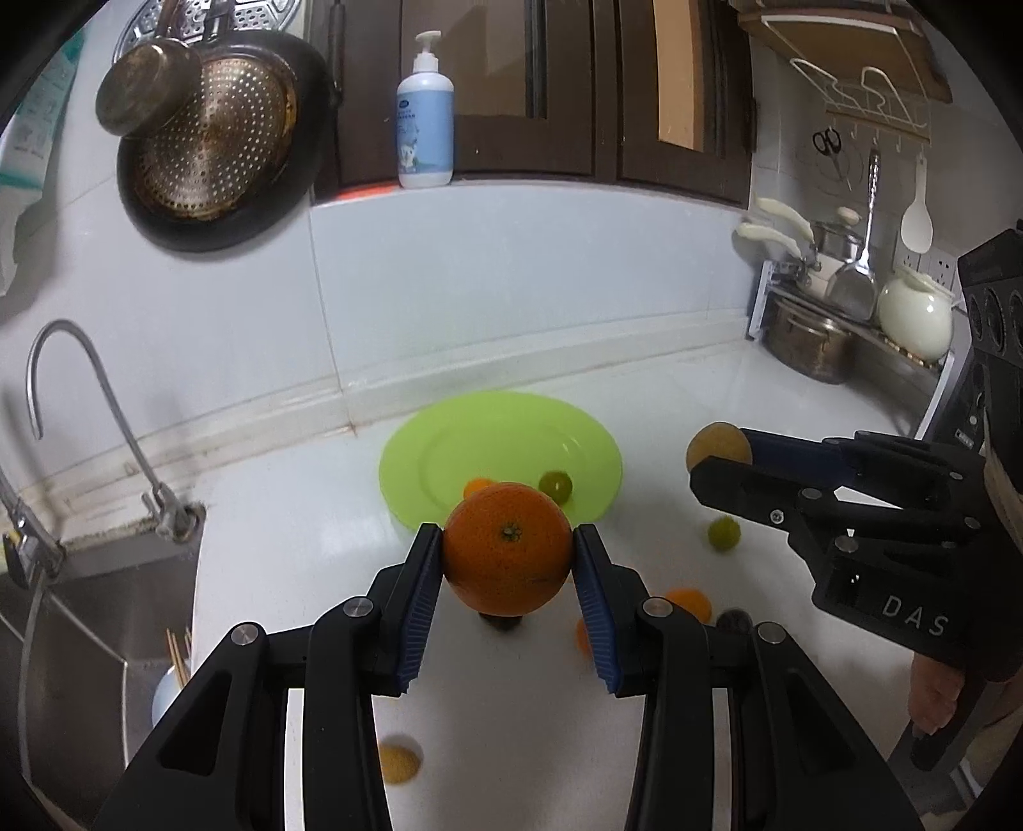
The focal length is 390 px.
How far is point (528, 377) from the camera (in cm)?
49.3
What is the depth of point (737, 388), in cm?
49.6
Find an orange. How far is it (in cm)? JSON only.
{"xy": [506, 537], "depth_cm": 9.5}
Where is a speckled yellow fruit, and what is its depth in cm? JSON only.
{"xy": [722, 440], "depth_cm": 13.7}
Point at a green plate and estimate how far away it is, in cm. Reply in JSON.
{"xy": [502, 436], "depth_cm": 40.1}
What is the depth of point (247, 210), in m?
0.24
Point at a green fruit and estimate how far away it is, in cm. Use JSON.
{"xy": [555, 483], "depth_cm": 31.5}
